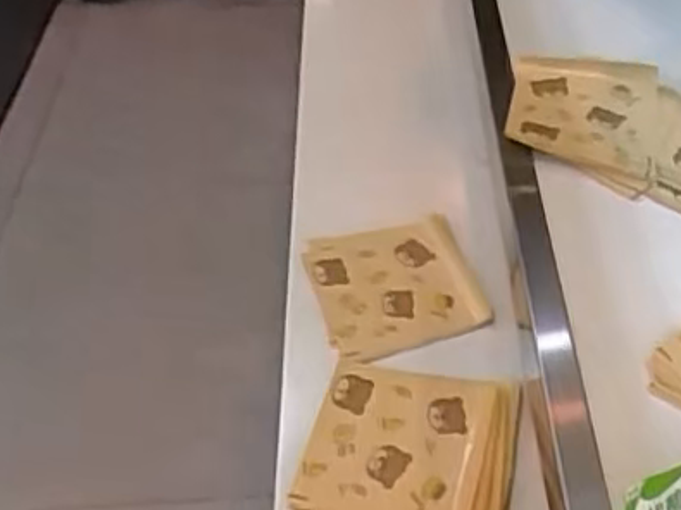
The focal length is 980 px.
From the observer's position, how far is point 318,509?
76.7 centimetres

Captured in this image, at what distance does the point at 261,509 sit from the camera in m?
1.71

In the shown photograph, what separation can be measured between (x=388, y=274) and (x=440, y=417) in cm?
17.3

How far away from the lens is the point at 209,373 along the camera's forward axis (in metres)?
2.09

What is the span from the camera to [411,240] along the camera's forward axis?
965mm

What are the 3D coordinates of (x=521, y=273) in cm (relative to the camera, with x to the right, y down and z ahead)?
(16.7, 1.6, 88.2)

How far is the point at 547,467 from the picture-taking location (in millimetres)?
787

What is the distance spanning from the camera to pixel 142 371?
2.17 m

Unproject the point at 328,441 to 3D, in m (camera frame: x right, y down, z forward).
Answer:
(-0.006, 0.148, 0.803)

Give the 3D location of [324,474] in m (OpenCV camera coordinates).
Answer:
(-0.008, 0.168, 0.781)

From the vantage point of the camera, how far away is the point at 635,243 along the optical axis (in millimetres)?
800

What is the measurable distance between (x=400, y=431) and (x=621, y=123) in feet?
1.17

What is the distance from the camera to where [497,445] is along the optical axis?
0.80 metres

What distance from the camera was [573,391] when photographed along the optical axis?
838 millimetres
